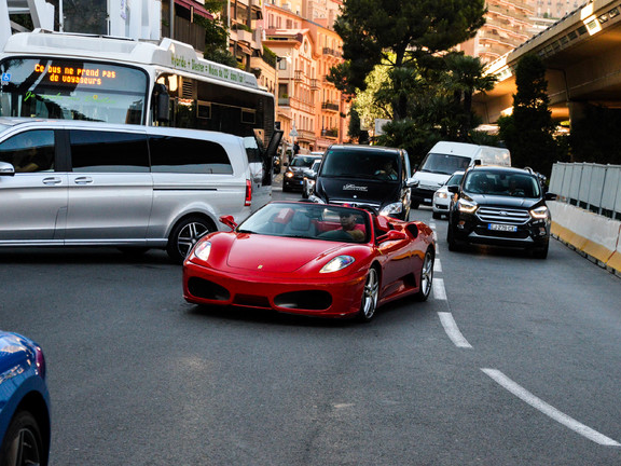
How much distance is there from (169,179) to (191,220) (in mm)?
649

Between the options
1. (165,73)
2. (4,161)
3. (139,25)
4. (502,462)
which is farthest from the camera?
(139,25)

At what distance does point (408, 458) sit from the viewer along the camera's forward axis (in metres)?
5.37

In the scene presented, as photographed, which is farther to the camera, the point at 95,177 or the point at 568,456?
the point at 95,177

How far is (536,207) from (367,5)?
1948 inches

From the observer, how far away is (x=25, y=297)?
1083 cm

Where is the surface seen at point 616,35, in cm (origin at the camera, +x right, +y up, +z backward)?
(1203, 779, -4107)

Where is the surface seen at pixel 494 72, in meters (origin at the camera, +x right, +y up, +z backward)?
(12.33, 10.74, -70.10)

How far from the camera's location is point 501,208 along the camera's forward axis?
775 inches

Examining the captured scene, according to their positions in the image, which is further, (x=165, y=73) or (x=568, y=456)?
(x=165, y=73)

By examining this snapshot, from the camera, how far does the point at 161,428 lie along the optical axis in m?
5.72

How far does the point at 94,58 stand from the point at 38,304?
8.41 m

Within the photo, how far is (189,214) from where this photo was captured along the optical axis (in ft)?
48.7

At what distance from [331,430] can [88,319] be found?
169 inches

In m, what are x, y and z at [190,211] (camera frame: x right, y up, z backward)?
(-1.69, 0.30, -14.76)

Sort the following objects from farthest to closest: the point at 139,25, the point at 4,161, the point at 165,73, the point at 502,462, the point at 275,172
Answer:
the point at 275,172 → the point at 139,25 → the point at 165,73 → the point at 4,161 → the point at 502,462

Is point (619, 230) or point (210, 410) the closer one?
point (210, 410)

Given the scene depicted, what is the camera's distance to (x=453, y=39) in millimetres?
67391

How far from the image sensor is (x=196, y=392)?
671cm

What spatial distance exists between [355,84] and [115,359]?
65814mm

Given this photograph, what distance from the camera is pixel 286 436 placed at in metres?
5.69

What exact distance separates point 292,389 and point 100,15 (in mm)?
31516

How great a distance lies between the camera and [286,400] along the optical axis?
21.6ft
